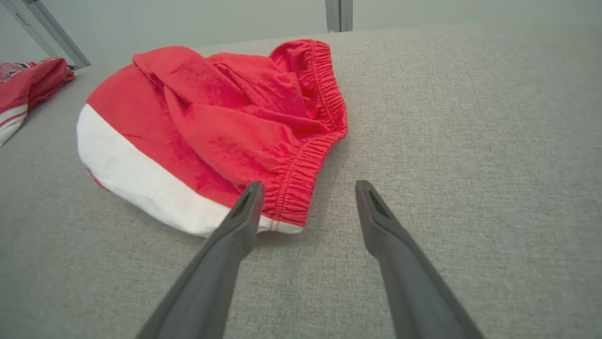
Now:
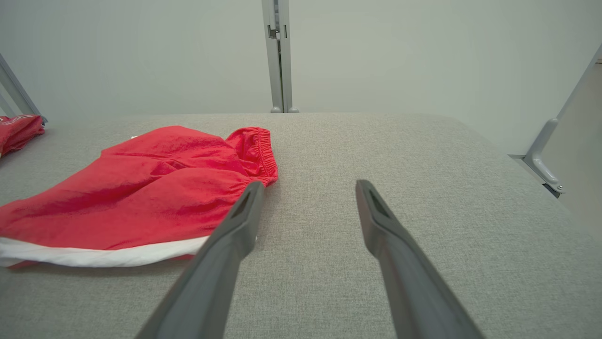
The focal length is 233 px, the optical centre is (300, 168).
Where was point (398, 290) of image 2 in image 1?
on the gripper
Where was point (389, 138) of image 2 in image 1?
[532, 59]
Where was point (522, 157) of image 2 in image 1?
out of view
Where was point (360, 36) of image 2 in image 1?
out of view
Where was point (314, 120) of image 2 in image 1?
[397, 37]
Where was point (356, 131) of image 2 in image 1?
[470, 48]
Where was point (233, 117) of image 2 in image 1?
[279, 41]
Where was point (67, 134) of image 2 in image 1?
[94, 78]
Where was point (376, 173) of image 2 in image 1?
[526, 120]
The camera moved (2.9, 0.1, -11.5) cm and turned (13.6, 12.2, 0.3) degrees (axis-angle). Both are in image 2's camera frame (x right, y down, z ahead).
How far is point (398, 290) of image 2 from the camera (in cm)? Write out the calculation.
Same point in image 1: it moves with the camera, so can't triangulate
Depth ≈ 6.4 cm
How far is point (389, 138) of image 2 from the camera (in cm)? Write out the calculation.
Same point in image 1: (532, 59)
Lens distortion: too large to triangulate
Depth ≈ 41.3 cm
